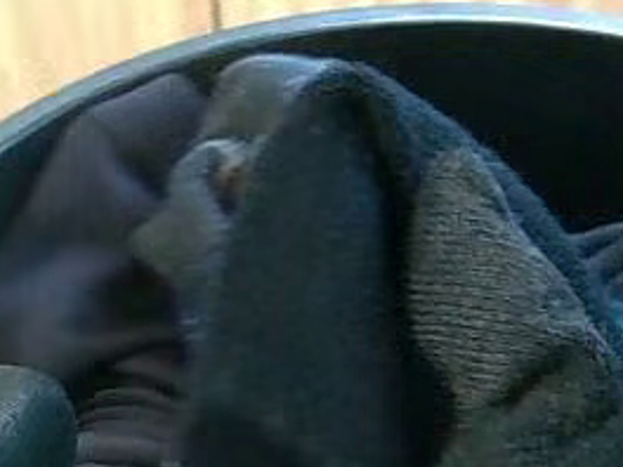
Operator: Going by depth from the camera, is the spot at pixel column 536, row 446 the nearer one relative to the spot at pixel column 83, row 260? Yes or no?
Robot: Yes.
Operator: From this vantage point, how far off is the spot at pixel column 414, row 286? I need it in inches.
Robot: Approx. 4.9 inches.
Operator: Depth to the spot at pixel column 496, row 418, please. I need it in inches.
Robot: Approx. 4.7 inches.
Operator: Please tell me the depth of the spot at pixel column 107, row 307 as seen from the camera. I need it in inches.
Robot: Approx. 9.6 inches.
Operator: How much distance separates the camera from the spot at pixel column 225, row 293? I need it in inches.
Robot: Approx. 5.2 inches.
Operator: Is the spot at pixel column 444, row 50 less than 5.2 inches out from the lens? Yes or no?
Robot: No.
